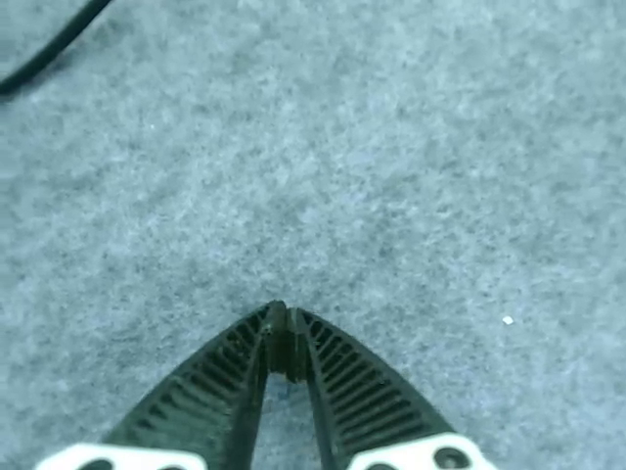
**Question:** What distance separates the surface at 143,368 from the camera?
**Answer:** The camera is 12.6 centimeters from the surface at 143,368.

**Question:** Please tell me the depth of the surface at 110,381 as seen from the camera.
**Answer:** That's 12.6 centimeters.

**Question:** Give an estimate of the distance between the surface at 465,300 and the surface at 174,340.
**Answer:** They're about 8.3 centimeters apart.

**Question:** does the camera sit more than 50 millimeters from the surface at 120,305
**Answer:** yes

